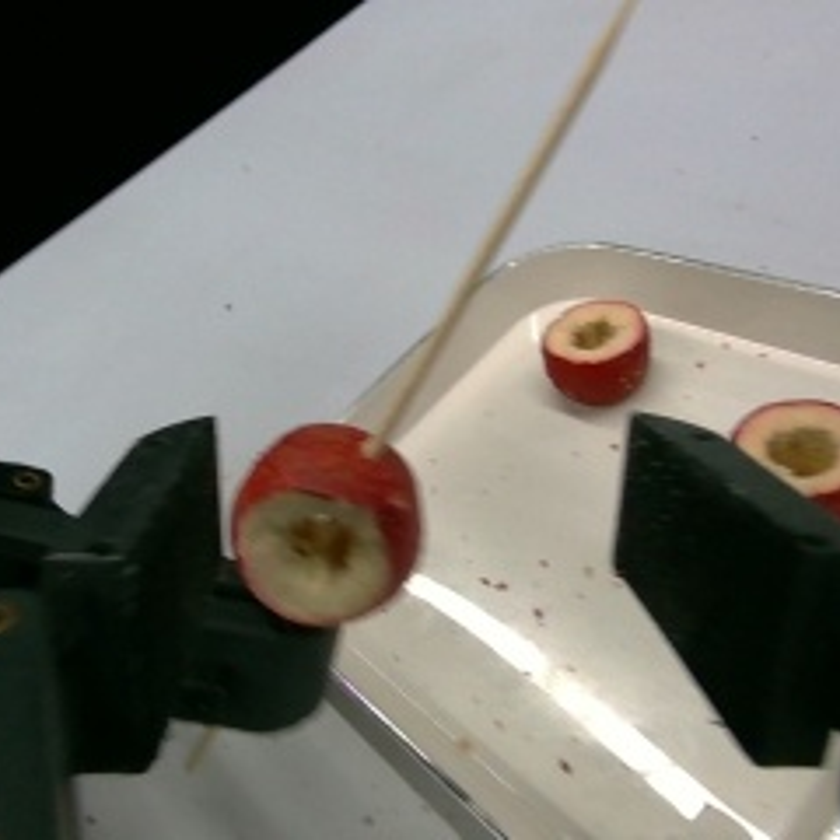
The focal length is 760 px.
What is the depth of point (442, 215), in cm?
32.2
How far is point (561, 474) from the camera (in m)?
0.202
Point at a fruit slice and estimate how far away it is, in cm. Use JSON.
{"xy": [327, 533], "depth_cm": 11.3}
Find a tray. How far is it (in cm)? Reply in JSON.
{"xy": [512, 670], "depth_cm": 17.0}
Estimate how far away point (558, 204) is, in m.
0.293
